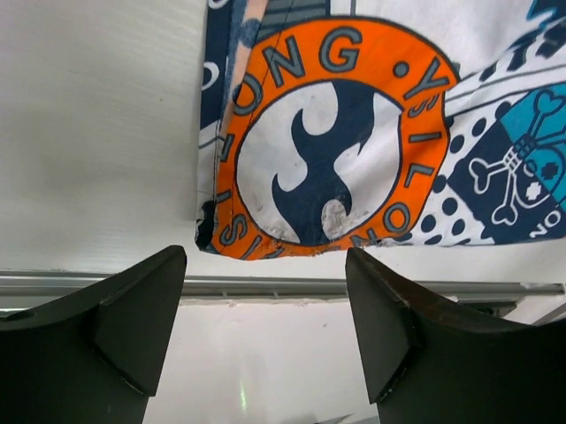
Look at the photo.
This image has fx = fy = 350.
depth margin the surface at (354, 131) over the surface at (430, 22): 31 millimetres
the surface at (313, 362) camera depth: 459 millimetres
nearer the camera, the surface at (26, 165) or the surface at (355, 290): The surface at (355, 290)
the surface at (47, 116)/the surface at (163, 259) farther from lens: The surface at (47, 116)
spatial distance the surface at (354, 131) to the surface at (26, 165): 167 millimetres
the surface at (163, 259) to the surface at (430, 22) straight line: 165 millimetres
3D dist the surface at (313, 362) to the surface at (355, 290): 367 millimetres
